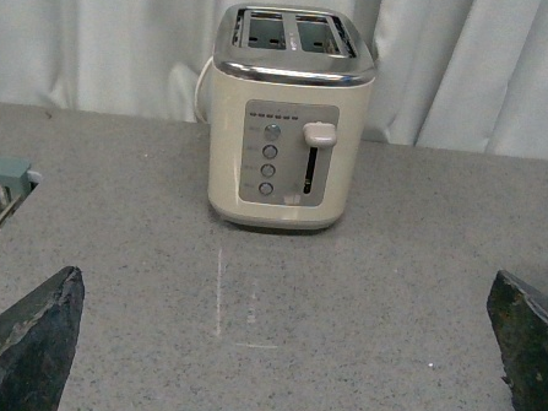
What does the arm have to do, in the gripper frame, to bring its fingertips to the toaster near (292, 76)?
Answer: 3.8 cm to the right; 5.5 cm down; 33.5 cm forward
